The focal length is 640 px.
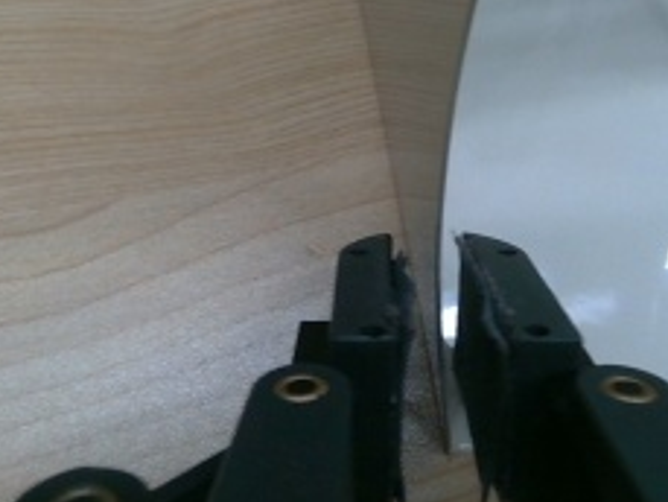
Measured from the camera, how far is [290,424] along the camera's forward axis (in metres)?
0.06

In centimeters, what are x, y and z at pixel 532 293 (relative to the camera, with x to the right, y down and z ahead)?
(2.6, 0.5, 8.1)

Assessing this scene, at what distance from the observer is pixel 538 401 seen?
7.2 cm

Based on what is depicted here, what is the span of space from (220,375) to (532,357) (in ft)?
0.19

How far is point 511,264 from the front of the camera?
88mm

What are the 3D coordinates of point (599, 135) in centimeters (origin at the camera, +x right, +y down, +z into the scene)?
(6.0, -2.6, 14.1)

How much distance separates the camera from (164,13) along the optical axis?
6.17 inches

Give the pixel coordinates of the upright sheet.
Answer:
(409, 80)

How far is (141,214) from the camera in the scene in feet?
0.41

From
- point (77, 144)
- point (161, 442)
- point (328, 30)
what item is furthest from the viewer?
point (328, 30)

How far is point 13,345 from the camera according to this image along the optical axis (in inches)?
4.34

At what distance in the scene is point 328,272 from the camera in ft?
0.39

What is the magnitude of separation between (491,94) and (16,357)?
11.2cm

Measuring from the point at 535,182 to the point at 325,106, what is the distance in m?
0.05

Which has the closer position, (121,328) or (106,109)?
(121,328)

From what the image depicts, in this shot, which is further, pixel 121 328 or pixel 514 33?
pixel 514 33

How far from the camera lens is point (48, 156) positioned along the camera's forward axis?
0.13 m

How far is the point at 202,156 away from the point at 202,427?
2.25 inches
